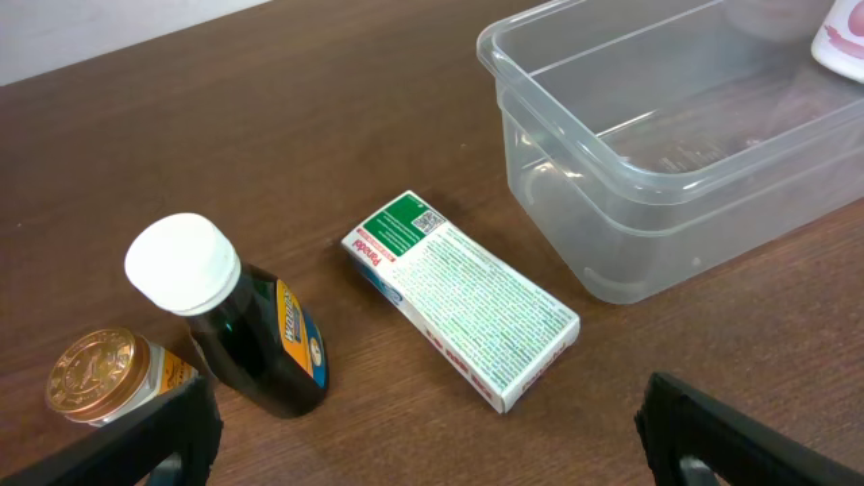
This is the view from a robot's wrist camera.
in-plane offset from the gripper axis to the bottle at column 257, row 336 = Left by 6.6 centimeters / down by 3.1 centimeters.
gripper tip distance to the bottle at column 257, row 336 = 9.4 centimeters.
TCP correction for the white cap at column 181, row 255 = Left by 7.9 centimeters / up by 0.8 centimeters.
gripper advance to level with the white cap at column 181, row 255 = 5.1 centimeters.
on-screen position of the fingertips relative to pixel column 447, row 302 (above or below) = Below.
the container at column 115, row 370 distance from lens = 18.3 centimeters.
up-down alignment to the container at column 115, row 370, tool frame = Down by 5.6 centimeters.
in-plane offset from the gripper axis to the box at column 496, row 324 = Right by 2.8 centimeters / down by 4.8 centimeters.
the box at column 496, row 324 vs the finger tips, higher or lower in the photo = Higher.
